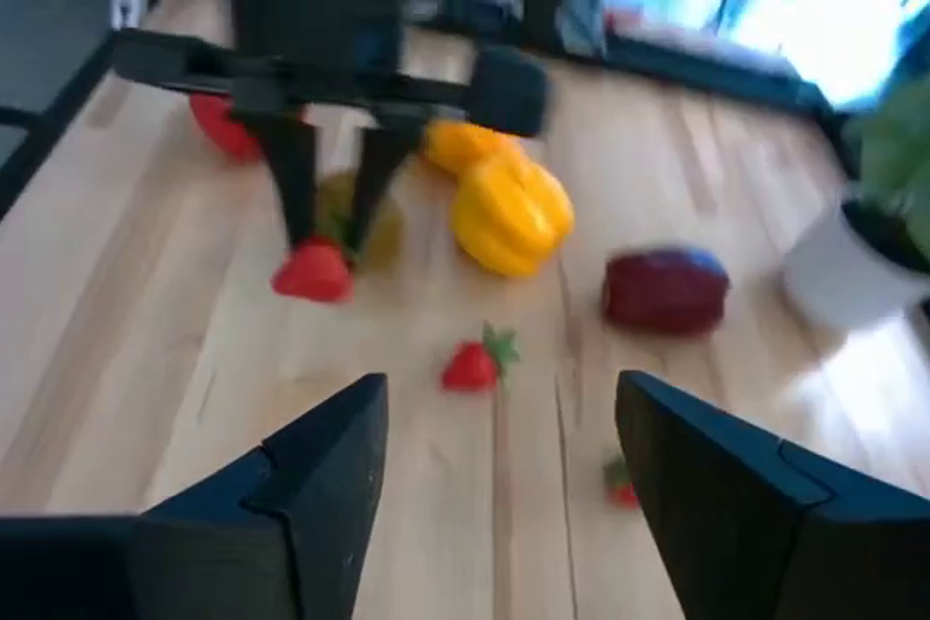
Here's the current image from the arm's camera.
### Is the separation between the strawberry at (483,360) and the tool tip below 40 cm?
yes

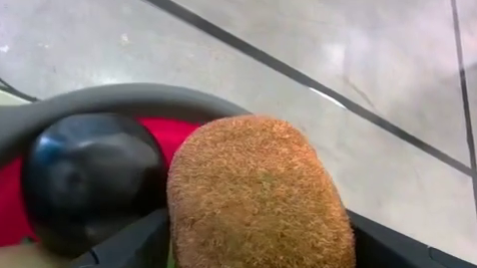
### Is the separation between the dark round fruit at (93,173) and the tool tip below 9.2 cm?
yes

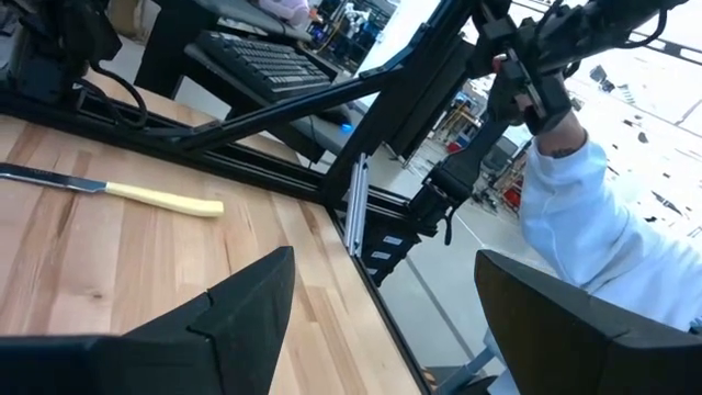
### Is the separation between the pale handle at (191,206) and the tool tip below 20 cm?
no

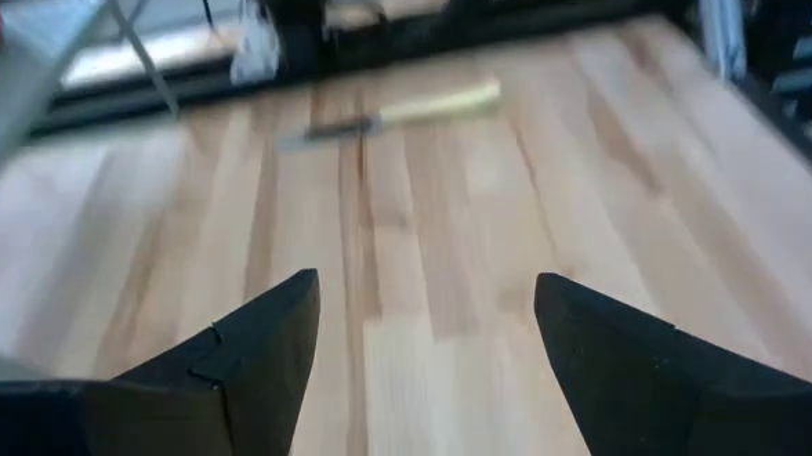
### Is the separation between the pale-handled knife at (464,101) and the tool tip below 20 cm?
no

